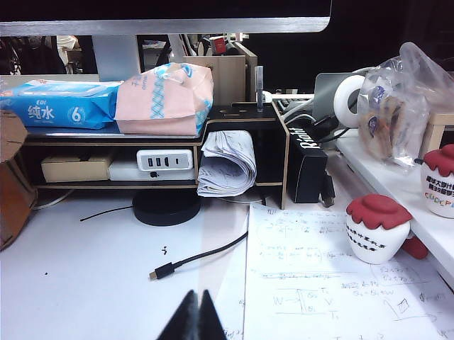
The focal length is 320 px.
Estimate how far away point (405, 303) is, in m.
0.319
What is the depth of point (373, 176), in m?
0.461
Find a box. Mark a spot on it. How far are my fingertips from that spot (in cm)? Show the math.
Where the fingertips would meet: pixel (200, 294), depth ≈ 9.6 cm
Box: pixel (89, 166), depth ≈ 46.8 cm
Ahead = object depth − fingertip depth = 46.8 − 9.6 = 37.2 cm
Right of the fingertips ≈ -19.6 cm
Down from the fingertips ≈ -4.1 cm
Distance = √(ahead² + right² + down²) = √(37.2² + (-19.6)² + (-4.1)²) = 42.2 cm
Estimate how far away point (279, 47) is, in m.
0.945
